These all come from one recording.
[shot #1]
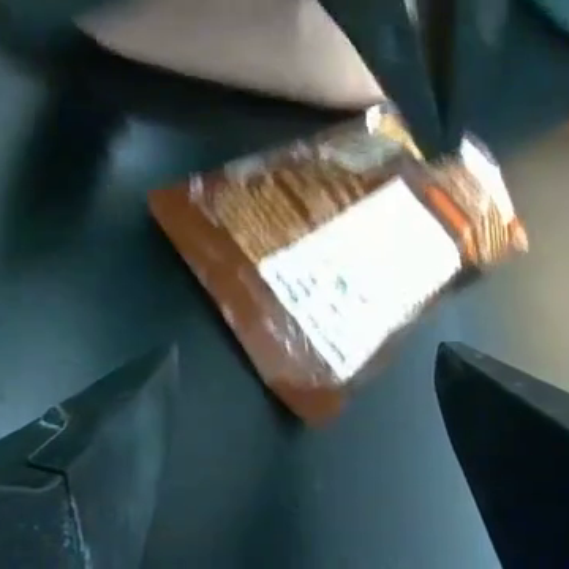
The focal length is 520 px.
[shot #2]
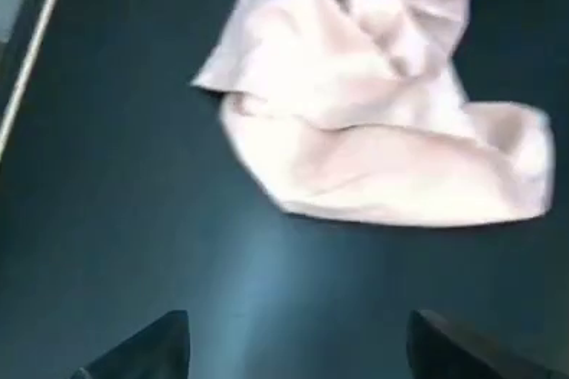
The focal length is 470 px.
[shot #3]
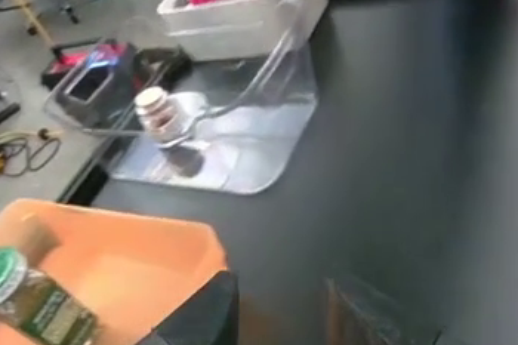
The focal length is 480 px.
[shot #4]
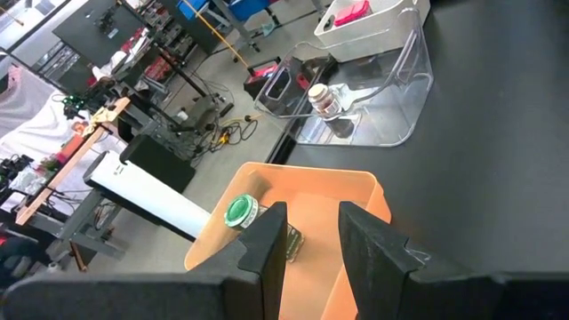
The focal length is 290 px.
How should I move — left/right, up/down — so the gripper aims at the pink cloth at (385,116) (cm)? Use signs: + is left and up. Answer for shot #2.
[-5.6, +3.8]
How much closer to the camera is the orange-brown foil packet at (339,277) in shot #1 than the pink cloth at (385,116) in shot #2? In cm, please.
10.7
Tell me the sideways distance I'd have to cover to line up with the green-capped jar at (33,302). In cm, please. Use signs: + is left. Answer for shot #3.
+16.1
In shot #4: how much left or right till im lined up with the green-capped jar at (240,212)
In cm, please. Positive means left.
+6.5
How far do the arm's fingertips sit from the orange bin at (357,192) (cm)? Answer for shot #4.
26.0
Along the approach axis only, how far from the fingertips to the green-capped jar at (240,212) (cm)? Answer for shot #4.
20.2
